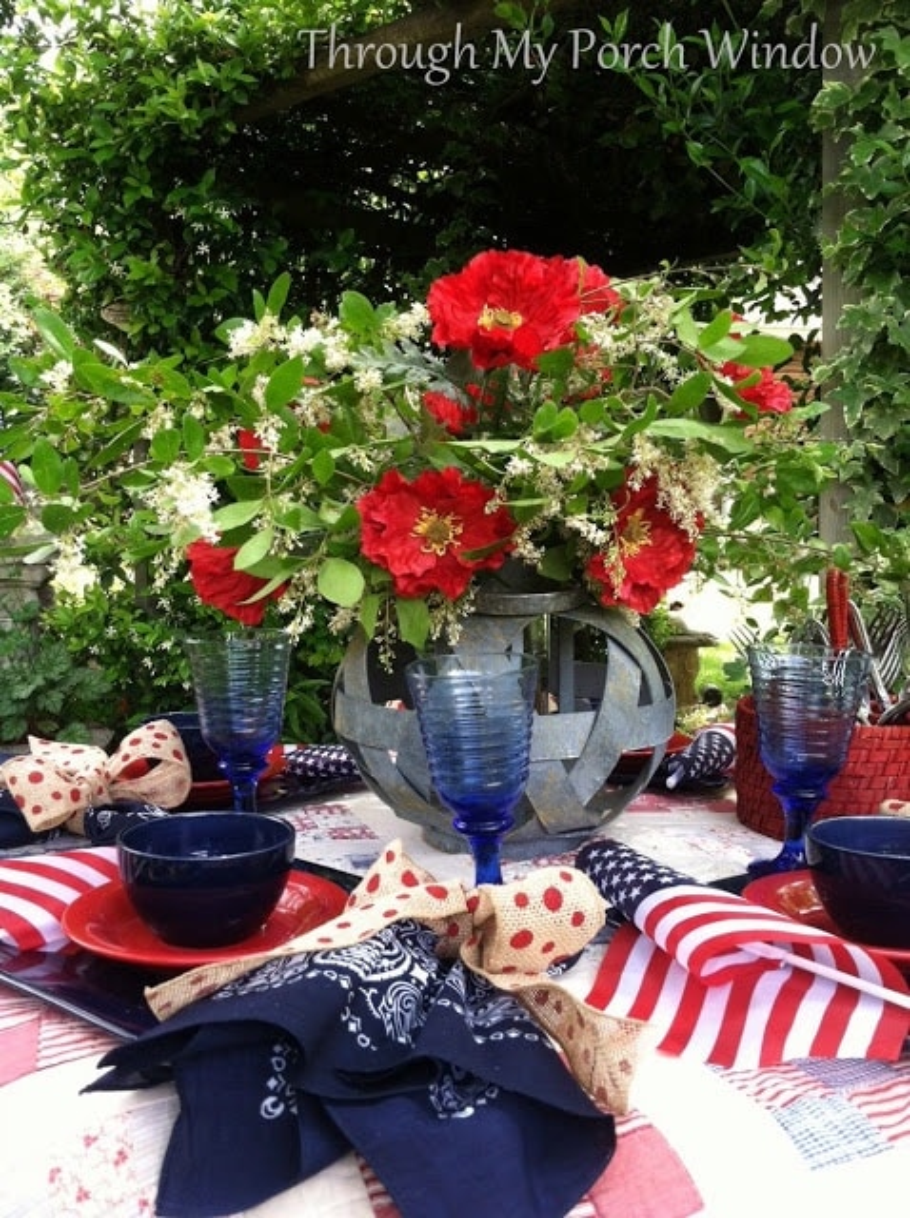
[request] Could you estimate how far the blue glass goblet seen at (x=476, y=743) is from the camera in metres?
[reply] Approx. 1.20 meters
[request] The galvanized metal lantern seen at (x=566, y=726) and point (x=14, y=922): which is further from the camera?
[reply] The galvanized metal lantern seen at (x=566, y=726)
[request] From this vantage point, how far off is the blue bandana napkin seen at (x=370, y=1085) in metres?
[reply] Approx. 0.99 meters
